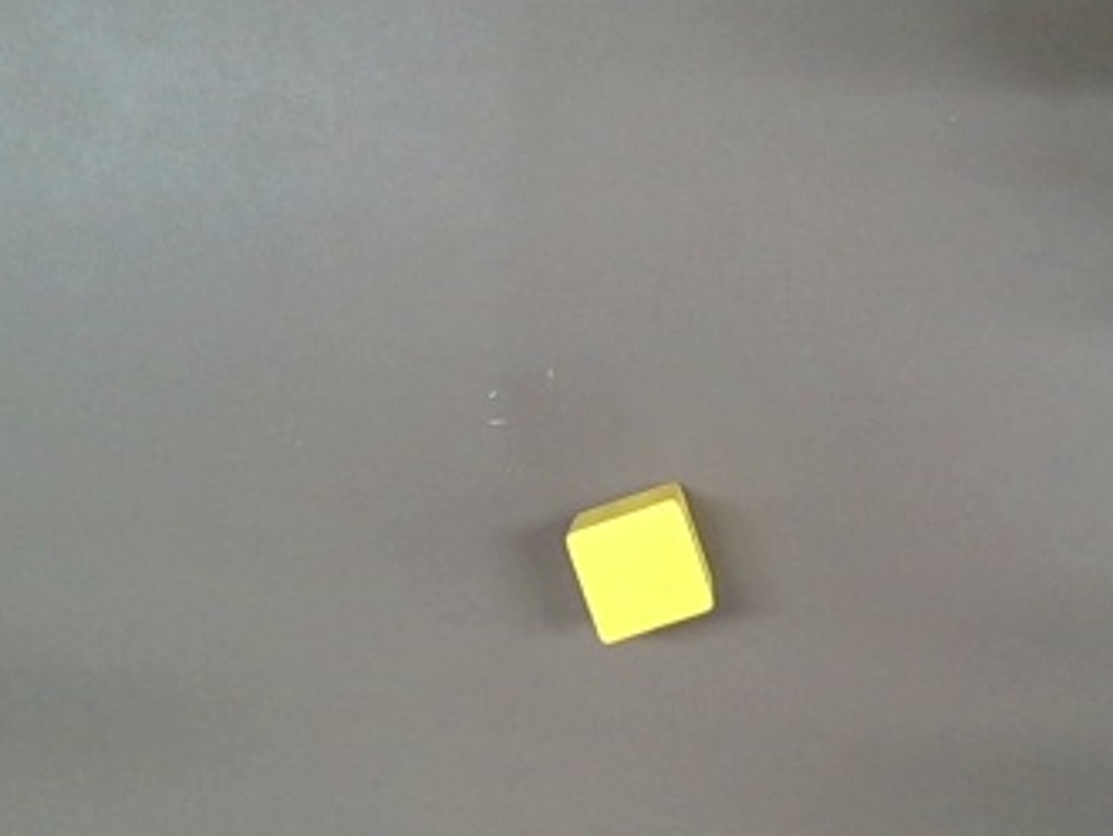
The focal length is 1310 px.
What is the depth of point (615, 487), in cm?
58.1
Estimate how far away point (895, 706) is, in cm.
59.7
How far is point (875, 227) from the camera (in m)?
0.563
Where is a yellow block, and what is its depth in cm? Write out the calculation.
Location: (635, 547)
Edge pixels: (619, 499), (660, 624)
Apparent size = sqrt((660 - 619)**2 + (624 - 499)**2) = 132 px
Real size ~ 5.5 cm
Depth = focal length * real size / apparent size = 1310 * 5.5 / 132 = 54.6 cm
